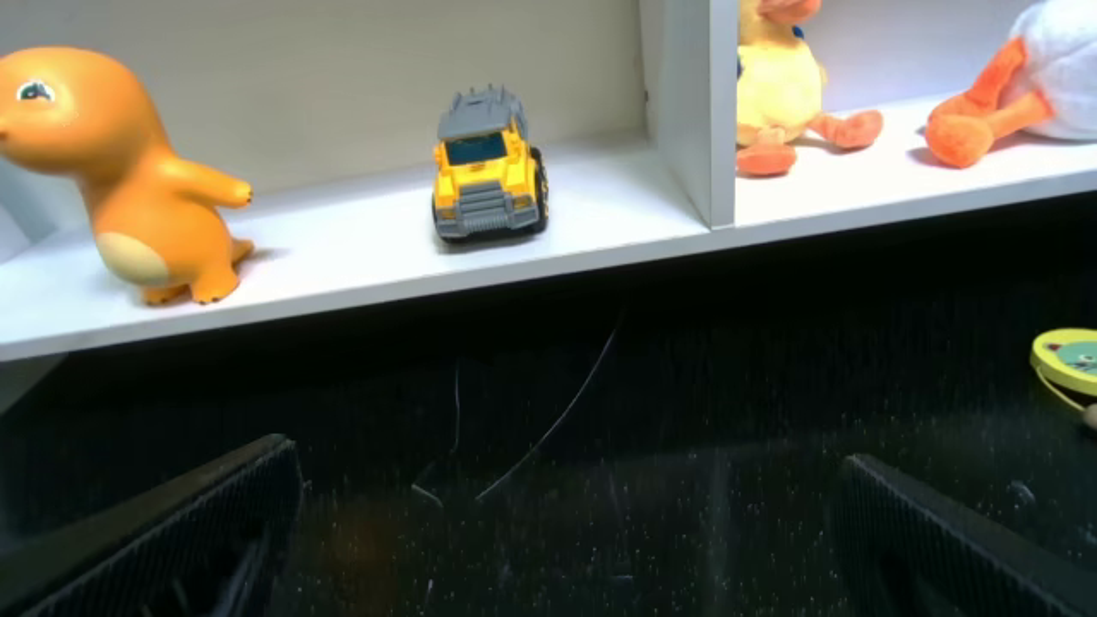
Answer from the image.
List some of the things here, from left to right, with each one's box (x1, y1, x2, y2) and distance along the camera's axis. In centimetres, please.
orange dinosaur toy: [0, 48, 254, 305]; 25.0 cm
yellow toy truck: [432, 86, 548, 243]; 29.0 cm
yellow duck plush toy: [737, 0, 883, 177]; 32.8 cm
white plush toy: [926, 0, 1097, 168]; 28.4 cm
green round toy: [1030, 329, 1097, 430]; 27.5 cm

